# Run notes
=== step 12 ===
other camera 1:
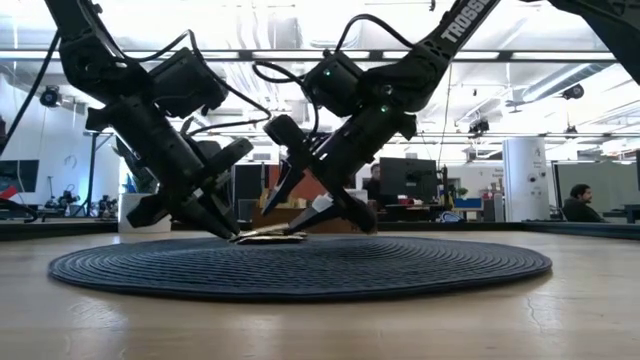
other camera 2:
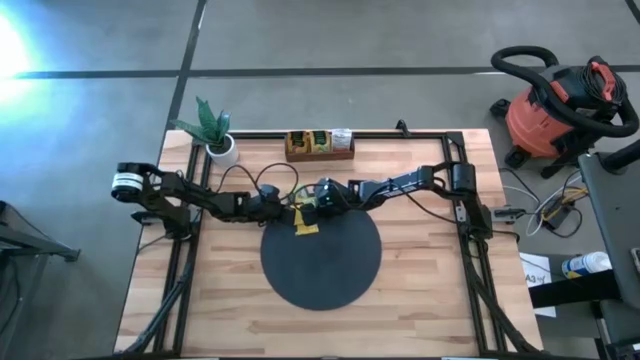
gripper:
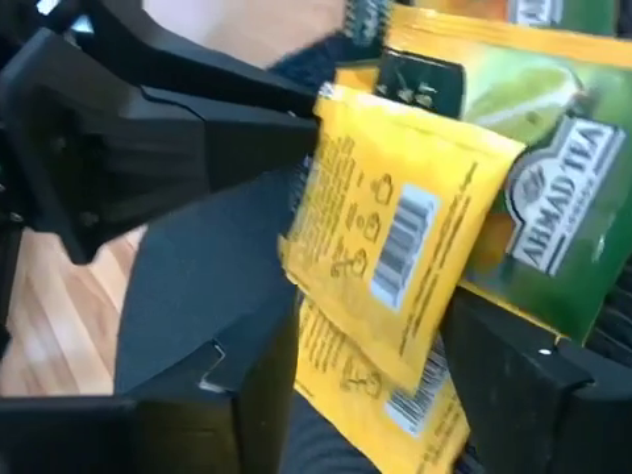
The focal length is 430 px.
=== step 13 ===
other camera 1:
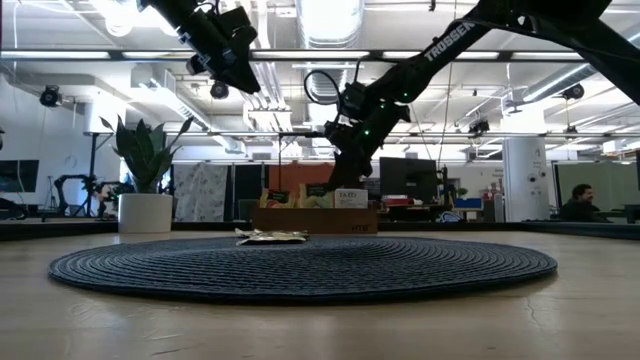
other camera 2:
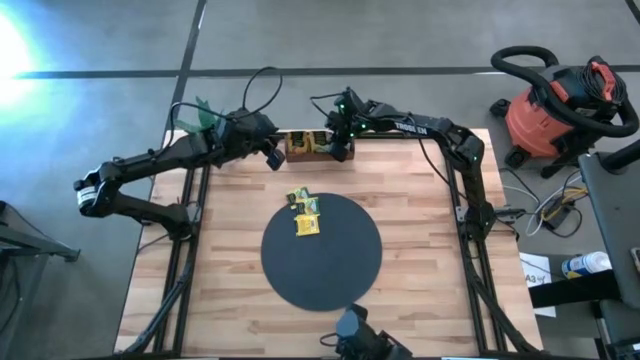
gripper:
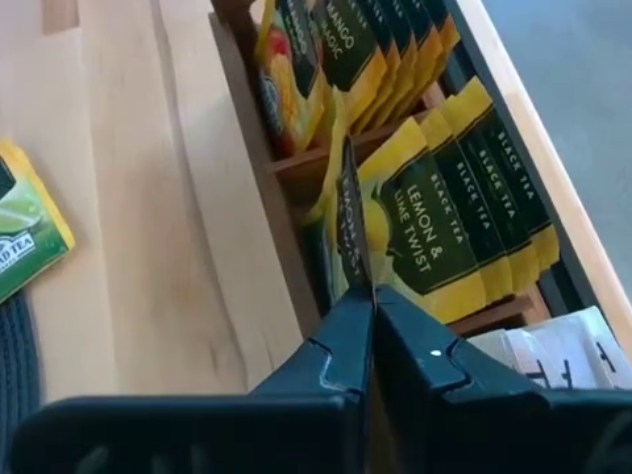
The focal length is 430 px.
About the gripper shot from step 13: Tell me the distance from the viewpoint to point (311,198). About 168 mm.
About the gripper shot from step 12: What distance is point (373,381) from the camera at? Approximately 125 mm.
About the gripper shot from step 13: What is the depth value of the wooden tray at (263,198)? The camera is 161 mm from the wooden tray at (263,198).
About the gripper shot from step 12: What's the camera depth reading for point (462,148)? 99 mm.
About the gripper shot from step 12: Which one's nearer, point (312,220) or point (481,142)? It's point (481,142).
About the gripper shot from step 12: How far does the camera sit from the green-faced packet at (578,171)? That's 87 mm.
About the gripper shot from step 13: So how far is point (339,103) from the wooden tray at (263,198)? Best guess: 46 mm.
